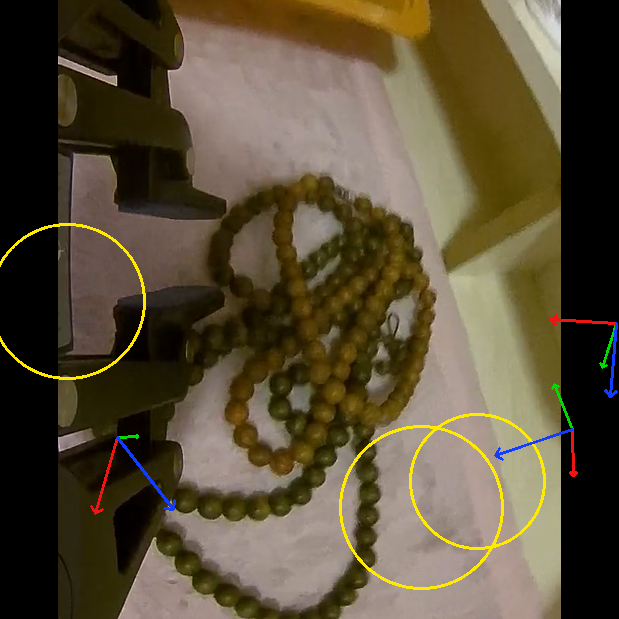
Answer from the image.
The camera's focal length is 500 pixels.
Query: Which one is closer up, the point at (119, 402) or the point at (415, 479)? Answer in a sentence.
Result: In this photo, of the point at (119, 402) and the point at (415, 479), the one closer to the camera is the point at (119, 402).
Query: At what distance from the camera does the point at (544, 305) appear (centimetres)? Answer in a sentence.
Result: The distance between the lens and the point at (544, 305) is 31.9cm.
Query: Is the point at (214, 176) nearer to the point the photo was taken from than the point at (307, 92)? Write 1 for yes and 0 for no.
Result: 1
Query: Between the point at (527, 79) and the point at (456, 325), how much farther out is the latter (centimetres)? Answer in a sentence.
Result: The depth of the point at (456, 325) exceeds that of the point at (527, 79) by 4.7cm.
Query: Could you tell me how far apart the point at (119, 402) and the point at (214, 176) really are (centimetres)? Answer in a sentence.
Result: The distance from the point at (119, 402) to the point at (214, 176) is 15.6cm.
